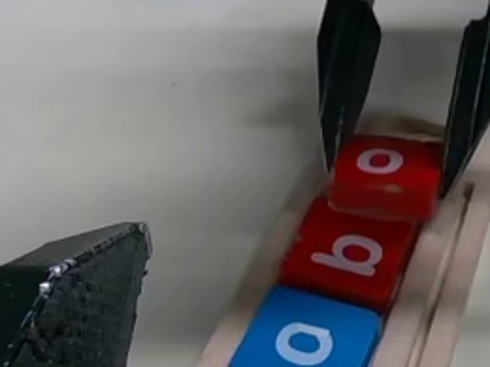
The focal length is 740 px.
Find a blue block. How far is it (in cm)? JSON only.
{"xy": [308, 345], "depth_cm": 18.7}
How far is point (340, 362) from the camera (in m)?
0.184
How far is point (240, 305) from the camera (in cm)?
20.5
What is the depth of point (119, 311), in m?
0.092
